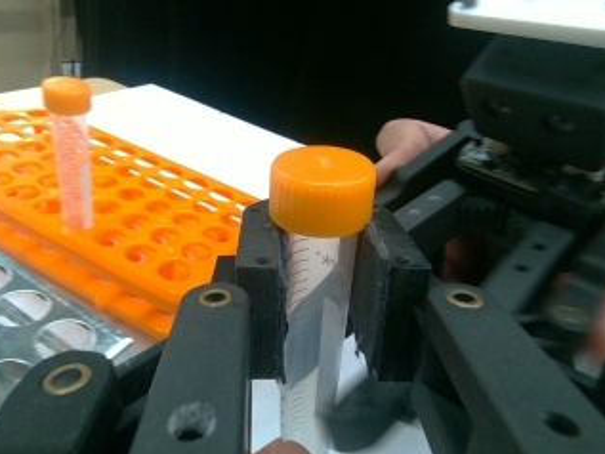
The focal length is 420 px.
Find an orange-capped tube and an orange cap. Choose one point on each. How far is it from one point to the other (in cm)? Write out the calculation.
Orange-capped tube: pixel (67, 90), depth ≈ 18.8 cm
Orange cap: pixel (323, 176), depth ≈ 8.0 cm
Difference in the image plane ≈ 11.6 cm
Depth difference = 18.8 - 8.0 = 10.8 cm
Straight-line distance = √(difference in the image plane² + depth difference²) = √(11.6² + 10.8²) = 15.8 cm
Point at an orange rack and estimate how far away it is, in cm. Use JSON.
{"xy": [128, 262], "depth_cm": 22.4}
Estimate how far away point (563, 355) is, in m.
0.106
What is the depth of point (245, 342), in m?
0.062
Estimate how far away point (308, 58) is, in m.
1.099
